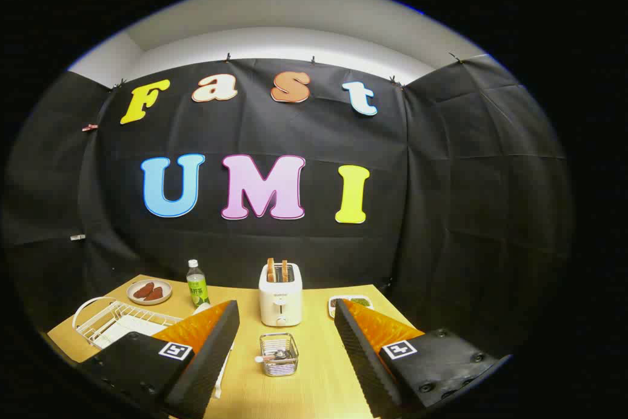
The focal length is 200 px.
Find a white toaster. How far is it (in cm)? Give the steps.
Pixel: (278, 294)
Opposite edges: (259, 294), (302, 294)
Size in the image = 302 − 259 = 43 px
Real size ≈ 11.3 cm
Depth = focal length × real size ÷ size in the image = 200 × 11.3 ÷ 43 = 52.6 cm
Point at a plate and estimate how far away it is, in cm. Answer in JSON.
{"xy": [138, 284], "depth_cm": 57.8}
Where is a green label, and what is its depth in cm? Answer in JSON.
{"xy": [197, 287], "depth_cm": 52.1}
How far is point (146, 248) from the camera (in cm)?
72.9
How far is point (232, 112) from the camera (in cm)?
73.5
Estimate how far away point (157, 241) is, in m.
0.735
